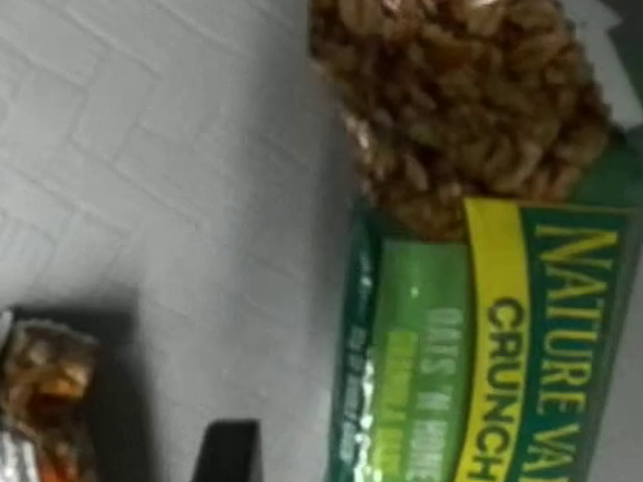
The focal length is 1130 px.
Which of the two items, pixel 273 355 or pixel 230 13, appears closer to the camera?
pixel 230 13

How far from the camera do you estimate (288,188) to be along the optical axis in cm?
17.8

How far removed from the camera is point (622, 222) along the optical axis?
0.161m

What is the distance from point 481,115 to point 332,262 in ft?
0.127

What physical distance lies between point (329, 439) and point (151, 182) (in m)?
0.055

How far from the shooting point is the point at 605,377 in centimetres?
17.1

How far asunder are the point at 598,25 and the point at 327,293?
0.202 feet

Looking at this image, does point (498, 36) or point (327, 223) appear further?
point (327, 223)

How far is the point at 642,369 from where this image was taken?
194 mm

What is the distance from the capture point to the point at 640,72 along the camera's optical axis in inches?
6.04

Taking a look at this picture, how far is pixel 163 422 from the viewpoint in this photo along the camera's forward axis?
0.632 ft

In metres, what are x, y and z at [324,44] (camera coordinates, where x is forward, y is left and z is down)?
(0.163, -0.001, -0.028)

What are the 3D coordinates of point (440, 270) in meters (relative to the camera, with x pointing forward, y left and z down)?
(0.161, -0.017, 0.004)

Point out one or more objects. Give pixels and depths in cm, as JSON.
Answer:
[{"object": "green granola bar", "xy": [499, 408], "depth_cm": 16.9}]

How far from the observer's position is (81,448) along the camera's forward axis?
0.173 meters

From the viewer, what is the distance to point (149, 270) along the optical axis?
7.18 inches

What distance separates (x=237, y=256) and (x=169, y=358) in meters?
0.022

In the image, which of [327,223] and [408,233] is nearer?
[408,233]
